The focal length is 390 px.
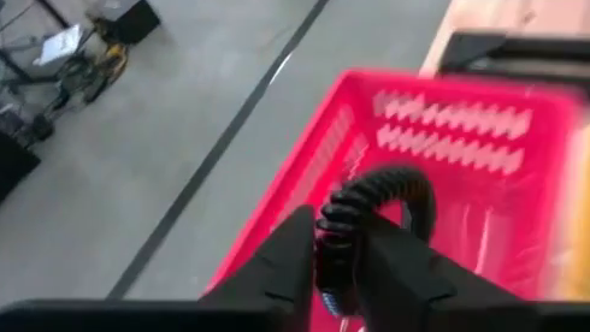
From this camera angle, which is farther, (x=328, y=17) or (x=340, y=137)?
(x=328, y=17)

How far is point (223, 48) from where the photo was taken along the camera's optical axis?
2234 millimetres

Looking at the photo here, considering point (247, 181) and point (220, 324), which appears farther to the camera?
point (247, 181)

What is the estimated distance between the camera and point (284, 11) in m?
2.241

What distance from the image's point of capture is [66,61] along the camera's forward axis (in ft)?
8.544

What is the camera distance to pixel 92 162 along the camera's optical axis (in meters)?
2.034

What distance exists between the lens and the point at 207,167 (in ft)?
5.614

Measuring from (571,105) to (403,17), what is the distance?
1.870 metres

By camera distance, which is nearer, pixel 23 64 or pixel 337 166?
pixel 337 166

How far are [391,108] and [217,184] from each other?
1.479 m

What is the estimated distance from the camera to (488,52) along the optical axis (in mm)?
401

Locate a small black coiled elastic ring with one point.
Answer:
[395,181]

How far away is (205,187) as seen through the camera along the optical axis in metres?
1.649

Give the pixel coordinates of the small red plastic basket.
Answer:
(438, 176)

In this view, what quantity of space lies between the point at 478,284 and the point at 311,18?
2210 mm

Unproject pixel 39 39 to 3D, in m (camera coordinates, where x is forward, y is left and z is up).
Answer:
(2.887, 1.930, 0.958)

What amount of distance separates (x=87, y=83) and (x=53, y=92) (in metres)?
0.244

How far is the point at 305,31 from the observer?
2055mm

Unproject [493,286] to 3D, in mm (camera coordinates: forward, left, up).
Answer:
(63, -32, -19)
